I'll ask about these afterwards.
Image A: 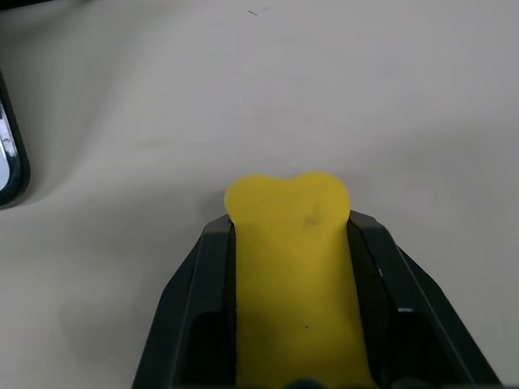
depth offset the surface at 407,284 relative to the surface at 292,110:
-67 millimetres
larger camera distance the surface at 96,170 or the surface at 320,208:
the surface at 96,170
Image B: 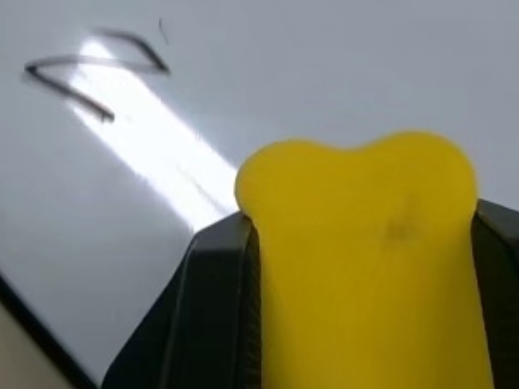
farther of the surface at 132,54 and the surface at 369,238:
the surface at 132,54
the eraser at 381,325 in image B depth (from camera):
88 millimetres
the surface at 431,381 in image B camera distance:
85 millimetres
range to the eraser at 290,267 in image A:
84 millimetres
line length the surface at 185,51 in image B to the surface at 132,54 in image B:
15 millimetres
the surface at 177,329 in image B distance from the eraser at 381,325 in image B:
30 millimetres
